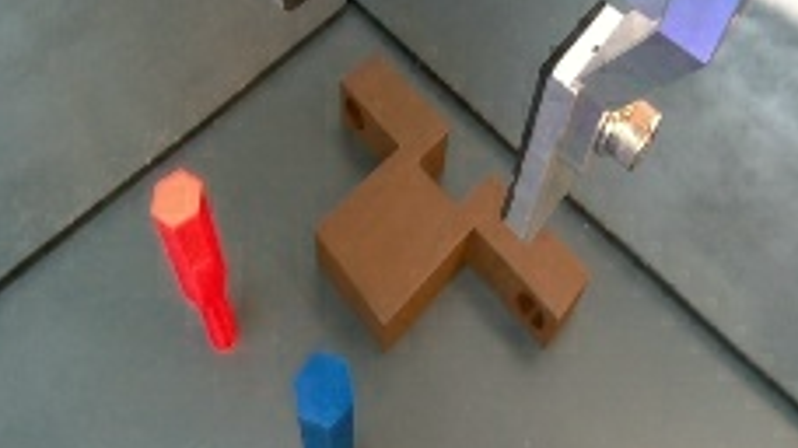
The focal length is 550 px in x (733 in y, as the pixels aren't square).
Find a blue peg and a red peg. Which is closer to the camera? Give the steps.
Blue peg: at (327, 432), depth ≈ 19.0 cm
Red peg: at (197, 257), depth ≈ 24.6 cm
Depths: 19.0 < 24.6
Answer: blue peg
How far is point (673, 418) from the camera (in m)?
0.29
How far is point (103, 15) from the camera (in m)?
0.34
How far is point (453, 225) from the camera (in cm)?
31.3
